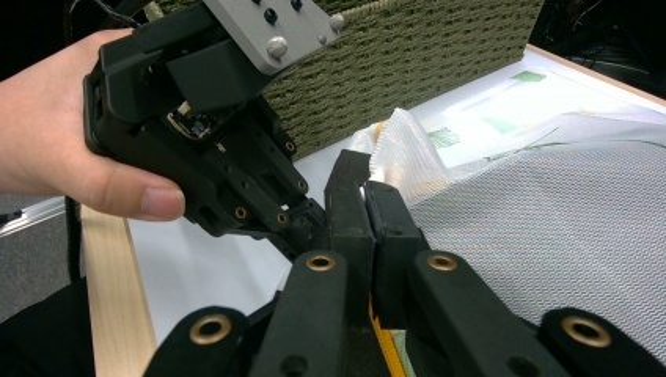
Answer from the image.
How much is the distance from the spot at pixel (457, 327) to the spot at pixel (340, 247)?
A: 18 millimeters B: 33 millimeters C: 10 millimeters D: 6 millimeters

B: 33 millimeters

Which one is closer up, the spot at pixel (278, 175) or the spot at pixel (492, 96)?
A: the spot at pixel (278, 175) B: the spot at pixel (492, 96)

A: the spot at pixel (278, 175)

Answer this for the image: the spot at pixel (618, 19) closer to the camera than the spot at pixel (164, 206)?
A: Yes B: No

B: No

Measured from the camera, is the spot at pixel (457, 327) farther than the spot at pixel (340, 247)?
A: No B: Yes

A: No

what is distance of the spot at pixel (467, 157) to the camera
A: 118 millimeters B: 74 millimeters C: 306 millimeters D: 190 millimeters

C: 306 millimeters

